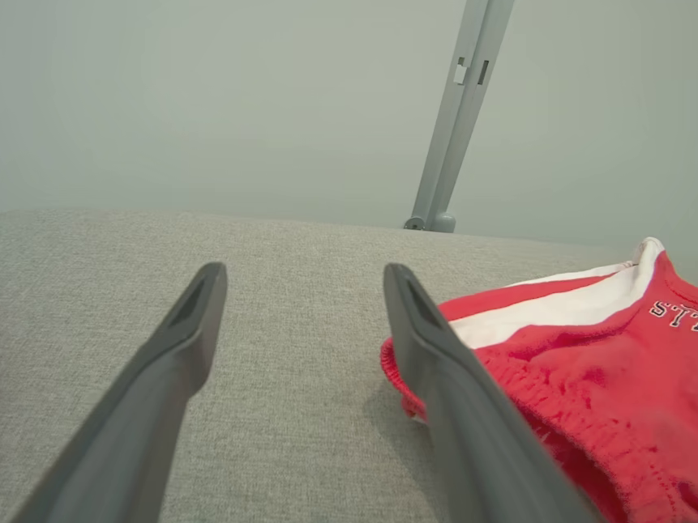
Prompt: Tell me how far into the scene the surface at 385,116 sits, measured from the camera.
Response: Approx. 627 mm

Prompt: Is the surface at 488,152 in excess of 400 mm from the lens? Return a boolean.
Response: True

Prompt: Hey, which is nearer the camera, the surface at 597,347 or the surface at 447,212?
Response: The surface at 597,347

Prompt: How far off is the surface at 258,60 from whoever took this picture?
Response: Approx. 557 mm

Prompt: depth from camera for the surface at 60,375
Response: Approx. 190 mm

Prompt: Find the depth of the surface at 510,322.
Response: Approx. 256 mm

